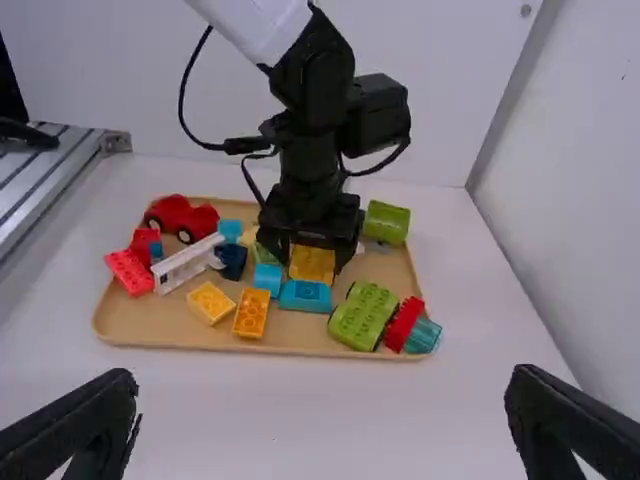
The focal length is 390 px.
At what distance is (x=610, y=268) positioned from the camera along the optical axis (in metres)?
0.456

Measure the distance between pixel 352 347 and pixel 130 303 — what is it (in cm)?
25.6

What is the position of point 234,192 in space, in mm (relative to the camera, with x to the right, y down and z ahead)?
(-144, -87, 650)

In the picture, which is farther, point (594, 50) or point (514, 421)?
point (594, 50)

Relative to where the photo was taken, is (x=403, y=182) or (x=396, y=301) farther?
(x=403, y=182)

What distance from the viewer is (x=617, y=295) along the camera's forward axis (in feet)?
1.456

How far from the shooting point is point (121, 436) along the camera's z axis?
8.9 cm

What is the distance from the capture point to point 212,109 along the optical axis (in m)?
0.654

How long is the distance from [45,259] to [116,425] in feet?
1.607

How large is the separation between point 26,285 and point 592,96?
735 mm

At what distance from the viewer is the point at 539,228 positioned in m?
0.586

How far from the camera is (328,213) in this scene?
419 millimetres

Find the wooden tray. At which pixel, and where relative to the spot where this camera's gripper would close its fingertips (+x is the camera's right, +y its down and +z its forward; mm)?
(125, 320), offset (-214, 48, 330)

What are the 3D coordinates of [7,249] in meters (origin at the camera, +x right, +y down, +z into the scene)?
(-0.364, 0.005, 0.450)

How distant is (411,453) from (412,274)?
244 mm

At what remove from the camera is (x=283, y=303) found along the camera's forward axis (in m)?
0.463

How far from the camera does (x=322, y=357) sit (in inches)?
16.94

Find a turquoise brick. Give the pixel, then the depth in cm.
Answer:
(304, 295), 46.4 cm

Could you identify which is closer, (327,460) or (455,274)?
(327,460)
